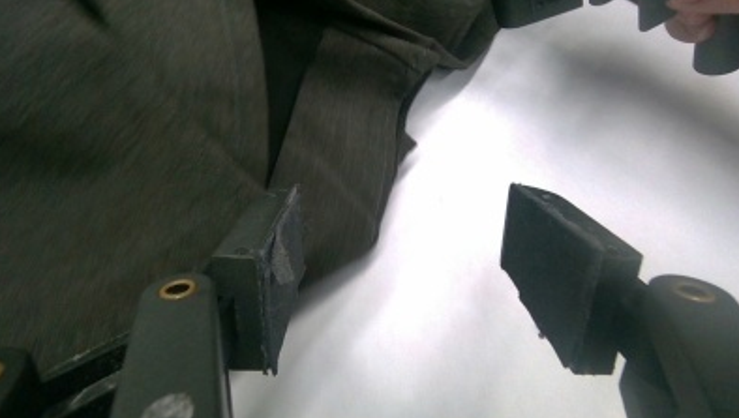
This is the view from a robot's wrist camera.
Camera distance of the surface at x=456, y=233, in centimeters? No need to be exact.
18 cm
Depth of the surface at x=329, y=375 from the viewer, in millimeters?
135 mm
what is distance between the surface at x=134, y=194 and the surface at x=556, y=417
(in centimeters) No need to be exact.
16 cm
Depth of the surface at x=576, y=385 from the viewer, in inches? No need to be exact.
6 in
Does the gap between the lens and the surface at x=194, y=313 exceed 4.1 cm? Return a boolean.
True
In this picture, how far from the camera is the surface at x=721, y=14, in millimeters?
223 mm
